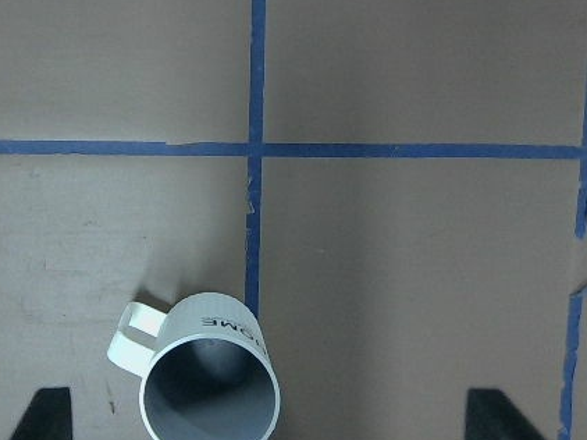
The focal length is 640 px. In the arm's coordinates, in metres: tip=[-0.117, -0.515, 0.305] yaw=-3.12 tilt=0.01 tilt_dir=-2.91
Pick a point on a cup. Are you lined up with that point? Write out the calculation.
Cup: pixel (199, 357)
Where the gripper would land: (227, 208)
Gap right in the image: about -0.021 m
Gap up in the image: about -0.109 m
Image right, in the arm's axes = (cos(yaw), sin(yaw)) = (cos(-3.12), sin(-3.12)) = (-1.000, -0.022)
Image up, in the arm's axes = (-sin(yaw), cos(yaw)) = (0.022, -1.000)
Move = gap right * image right + gap up * image up = -0.021 * (-1.000, -0.022) + (-0.109) * (0.022, -1.000) = (0.019, 0.109) m
New position = tip + move = (-0.117, -0.515) + (0.019, 0.109) = (-0.098, -0.406) m
Distance to move = sqrt(0.019^2 + 0.109^2) = 0.111 m
Lined up (within 0.02 m)? 0.111 >= 0.02, so no
